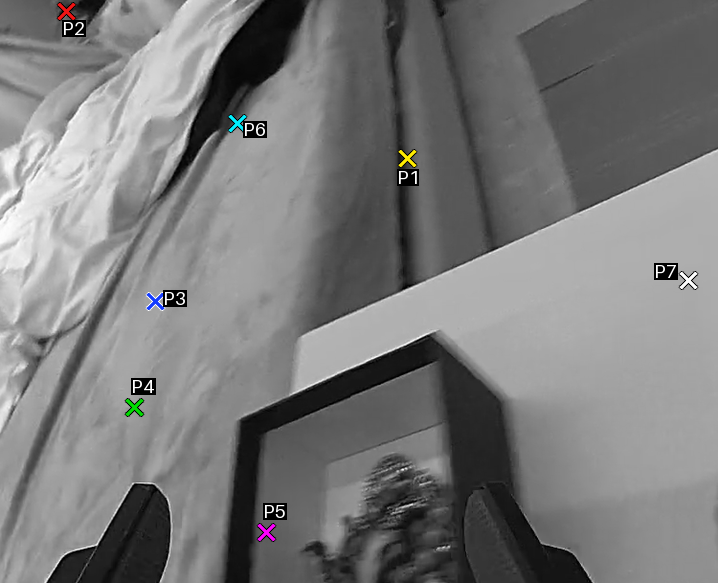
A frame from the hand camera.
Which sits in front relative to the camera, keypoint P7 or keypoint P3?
keypoint P7

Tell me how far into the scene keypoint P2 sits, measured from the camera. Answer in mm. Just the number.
1946

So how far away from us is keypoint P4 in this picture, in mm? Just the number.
461

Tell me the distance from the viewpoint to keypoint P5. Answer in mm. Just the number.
232

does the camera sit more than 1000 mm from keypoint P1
no

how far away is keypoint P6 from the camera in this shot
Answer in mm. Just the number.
679

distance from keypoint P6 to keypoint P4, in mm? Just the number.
373

